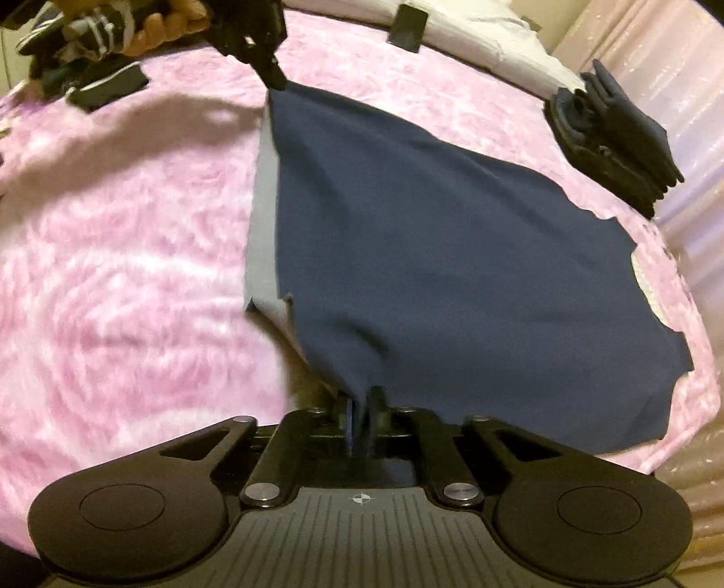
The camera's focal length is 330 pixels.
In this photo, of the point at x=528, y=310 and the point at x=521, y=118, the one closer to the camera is the point at x=528, y=310.
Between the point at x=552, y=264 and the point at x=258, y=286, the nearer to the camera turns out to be the point at x=258, y=286.
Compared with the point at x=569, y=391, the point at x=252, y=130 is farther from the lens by 6.9cm.
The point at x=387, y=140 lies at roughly 28.8cm from the camera.
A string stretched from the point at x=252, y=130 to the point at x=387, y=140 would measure 12.8cm.
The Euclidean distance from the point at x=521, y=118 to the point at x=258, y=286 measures 68.3cm.
